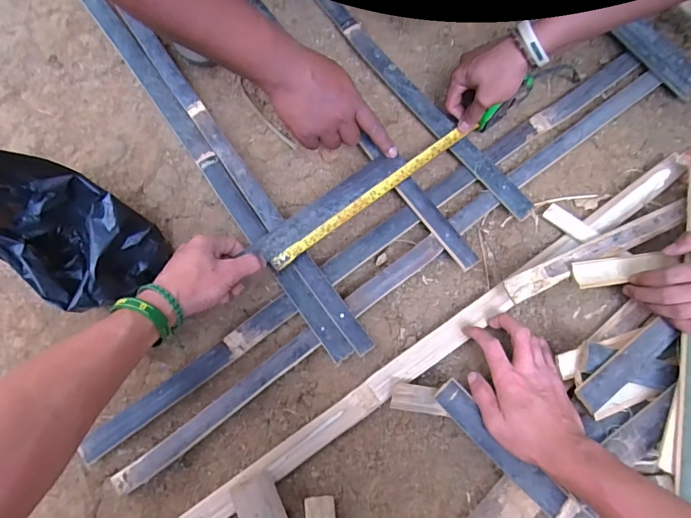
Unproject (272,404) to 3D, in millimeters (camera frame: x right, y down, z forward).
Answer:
(-84, 170, 516)

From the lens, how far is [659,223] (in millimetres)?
515

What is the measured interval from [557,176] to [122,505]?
25.60 inches

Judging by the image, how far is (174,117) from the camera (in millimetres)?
587

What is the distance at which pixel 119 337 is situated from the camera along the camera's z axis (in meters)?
0.35

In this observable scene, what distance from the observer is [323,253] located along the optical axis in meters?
0.56

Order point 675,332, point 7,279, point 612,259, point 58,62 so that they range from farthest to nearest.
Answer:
point 58,62 > point 7,279 > point 612,259 > point 675,332

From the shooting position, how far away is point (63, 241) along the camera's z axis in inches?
21.05

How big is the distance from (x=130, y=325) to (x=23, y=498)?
0.13m

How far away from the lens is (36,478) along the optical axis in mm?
277

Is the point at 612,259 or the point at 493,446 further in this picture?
the point at 612,259

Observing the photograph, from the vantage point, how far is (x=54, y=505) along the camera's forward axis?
1.605ft

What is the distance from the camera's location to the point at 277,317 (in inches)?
20.42

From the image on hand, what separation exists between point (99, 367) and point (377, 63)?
509mm

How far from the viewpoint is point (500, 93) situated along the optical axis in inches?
19.65

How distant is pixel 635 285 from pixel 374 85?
429 mm

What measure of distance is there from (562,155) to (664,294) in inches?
8.76

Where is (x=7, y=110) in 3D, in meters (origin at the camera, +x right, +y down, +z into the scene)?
(-0.457, -0.203, 0.629)

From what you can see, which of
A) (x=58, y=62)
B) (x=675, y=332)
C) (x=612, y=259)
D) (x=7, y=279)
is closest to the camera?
(x=675, y=332)

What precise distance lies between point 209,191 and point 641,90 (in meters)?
0.61

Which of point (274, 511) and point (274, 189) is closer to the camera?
point (274, 511)

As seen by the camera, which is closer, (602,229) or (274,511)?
(274,511)

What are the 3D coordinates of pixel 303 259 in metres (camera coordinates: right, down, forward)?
(-0.049, 0.001, 0.523)
